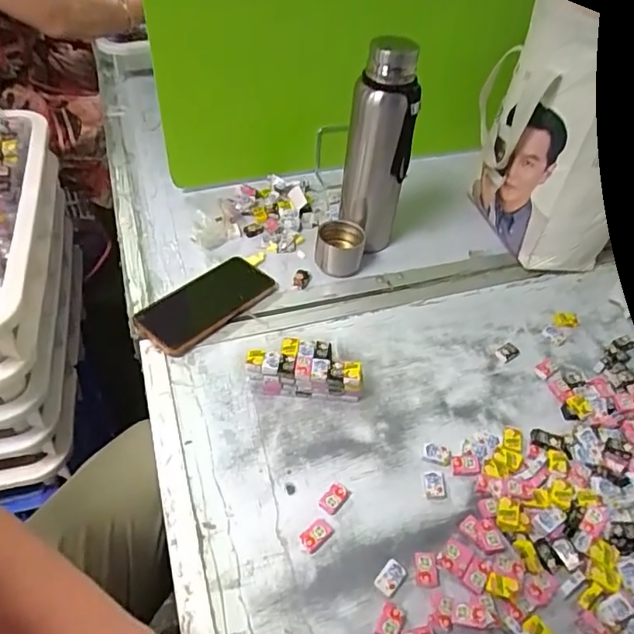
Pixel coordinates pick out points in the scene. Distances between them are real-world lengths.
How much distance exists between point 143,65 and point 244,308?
595 millimetres

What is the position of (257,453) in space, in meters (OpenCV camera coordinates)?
(-0.058, 0.133, 0.515)

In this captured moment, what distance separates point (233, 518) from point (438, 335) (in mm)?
314

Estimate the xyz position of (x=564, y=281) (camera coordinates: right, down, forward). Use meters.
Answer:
(0.335, -0.048, 0.715)

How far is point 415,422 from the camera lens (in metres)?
0.551

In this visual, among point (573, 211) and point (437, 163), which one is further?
point (437, 163)

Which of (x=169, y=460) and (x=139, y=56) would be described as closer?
(x=169, y=460)

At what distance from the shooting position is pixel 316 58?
0.553m

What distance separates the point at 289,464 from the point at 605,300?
18.67 inches

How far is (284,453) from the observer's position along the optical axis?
0.518 m

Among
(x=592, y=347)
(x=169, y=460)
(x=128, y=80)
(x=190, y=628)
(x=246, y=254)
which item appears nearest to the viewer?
(x=190, y=628)

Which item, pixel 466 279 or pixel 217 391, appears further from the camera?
pixel 466 279

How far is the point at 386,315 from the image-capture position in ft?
2.150

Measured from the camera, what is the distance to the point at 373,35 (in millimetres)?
551

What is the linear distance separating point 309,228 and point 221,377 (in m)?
0.276

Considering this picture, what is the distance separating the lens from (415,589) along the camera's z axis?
436 millimetres

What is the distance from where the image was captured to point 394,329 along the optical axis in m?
0.637

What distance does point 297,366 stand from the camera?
544 millimetres

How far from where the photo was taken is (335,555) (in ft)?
1.497

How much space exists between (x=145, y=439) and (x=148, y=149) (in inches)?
19.78

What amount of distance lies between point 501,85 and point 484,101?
27 mm

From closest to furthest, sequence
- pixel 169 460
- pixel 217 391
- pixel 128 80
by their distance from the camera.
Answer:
pixel 169 460
pixel 217 391
pixel 128 80

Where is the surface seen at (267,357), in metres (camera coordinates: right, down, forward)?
(-0.051, 0.042, 0.545)
